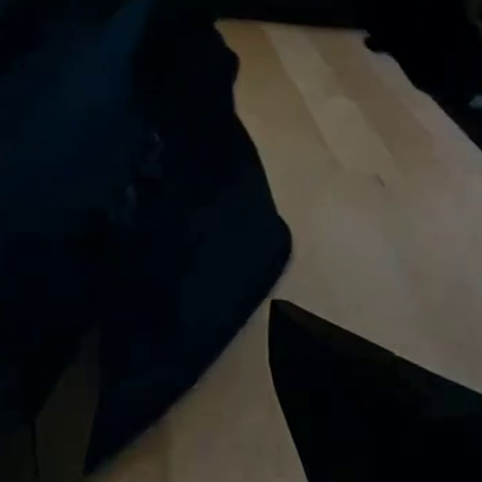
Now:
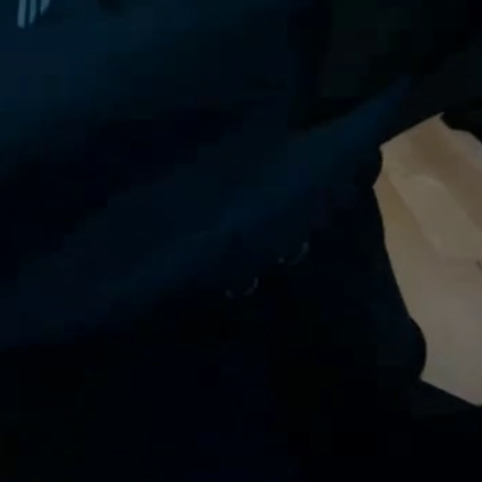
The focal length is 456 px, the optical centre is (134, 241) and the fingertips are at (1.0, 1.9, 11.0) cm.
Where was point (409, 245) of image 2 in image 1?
[305, 159]
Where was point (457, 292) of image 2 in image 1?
[355, 205]
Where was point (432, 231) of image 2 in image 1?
[339, 150]
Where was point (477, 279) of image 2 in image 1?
[374, 193]
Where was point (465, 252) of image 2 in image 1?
[367, 168]
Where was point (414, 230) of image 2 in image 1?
[322, 150]
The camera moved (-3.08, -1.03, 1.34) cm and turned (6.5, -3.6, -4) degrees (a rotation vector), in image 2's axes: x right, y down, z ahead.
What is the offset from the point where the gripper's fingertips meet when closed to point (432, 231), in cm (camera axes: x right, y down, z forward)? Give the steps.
Same point in image 1: (339, 150)
Lens distortion: small
Corrected for the turn = (339, 150) rotated by (-6.5, 3.6, 4) degrees = (375, 216)
Parallax in x = 375 - 432 = -57 px
Pixels from centre = 375 - 134 = 241 px
Depth = (focal length * move right - pixels from centre * move ahead) / parallax = (456 * (-3.08) - 241 * 1.34) / (-57) = (-1404.48 - 322.94) / (-57) = -1727.42 / (-57) = 30.3 cm
Right of the camera: about 20.1 cm
Down from the camera: about -0.6 cm
From the fingertips = (right, down, depth) - fingertips = (20.1, -0.6, 30.3) - (1.0, 1.9, 11.0) = (19.1, -2.5, 19.3) cm
Is that point where the fingertips would close? no
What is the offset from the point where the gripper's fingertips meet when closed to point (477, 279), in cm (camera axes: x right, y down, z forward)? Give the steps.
Same point in image 1: (374, 193)
Lens distortion: small
Corrected for the turn = (374, 193) rotated by (-6.5, 3.6, 4) degrees = (412, 262)
Parallax in x = 412 - 477 = -65 px
Pixels from centre = 412 - 134 = 278 px
Depth = (focal length * move right - pixels from centre * move ahead) / parallax = (456 * (-3.08) - 278 * 1.34) / (-65) = (-1404.48 - 372.52) / (-65) = -1777 / (-65) = 27.3 cm
Right of the camera: about 20.9 cm
Down from the camera: about 2.3 cm
From the fingertips = (right, down, depth) - fingertips = (20.9, 2.3, 27.3) - (1.0, 1.9, 11.0) = (19.9, 0.4, 16.3) cm
Is that point where the fingertips would close? no
